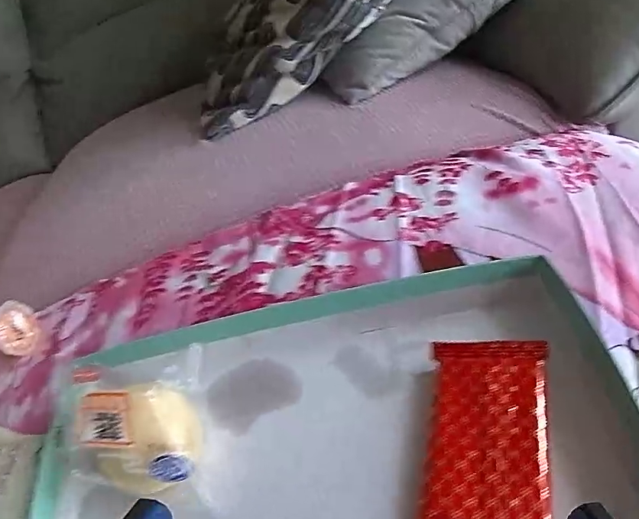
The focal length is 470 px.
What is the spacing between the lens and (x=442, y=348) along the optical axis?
225mm

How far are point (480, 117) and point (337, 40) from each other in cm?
17.3

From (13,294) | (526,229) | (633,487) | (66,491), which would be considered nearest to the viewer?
(633,487)

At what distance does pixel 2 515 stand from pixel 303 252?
0.261m

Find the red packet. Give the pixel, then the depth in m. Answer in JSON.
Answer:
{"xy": [484, 465], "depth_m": 0.171}

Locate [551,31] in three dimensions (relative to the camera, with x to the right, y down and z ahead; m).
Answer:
(0.258, -0.287, 0.465)

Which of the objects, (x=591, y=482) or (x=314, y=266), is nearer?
(x=591, y=482)

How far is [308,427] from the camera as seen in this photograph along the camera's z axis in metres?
0.219

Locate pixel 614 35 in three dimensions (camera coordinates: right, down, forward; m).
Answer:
(0.312, -0.274, 0.410)

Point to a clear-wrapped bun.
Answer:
(140, 435)

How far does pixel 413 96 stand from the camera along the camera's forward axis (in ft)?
1.634

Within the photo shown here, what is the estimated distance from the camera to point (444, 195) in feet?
1.160

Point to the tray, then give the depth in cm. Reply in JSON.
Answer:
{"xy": [587, 316], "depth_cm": 20.0}

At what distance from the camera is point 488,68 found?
548 mm

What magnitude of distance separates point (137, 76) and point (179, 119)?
30.9cm

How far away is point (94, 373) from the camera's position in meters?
0.210

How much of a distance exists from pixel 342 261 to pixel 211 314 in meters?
0.094

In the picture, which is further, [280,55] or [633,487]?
[280,55]

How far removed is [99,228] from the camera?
449 millimetres

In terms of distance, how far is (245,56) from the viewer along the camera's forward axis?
0.497 meters
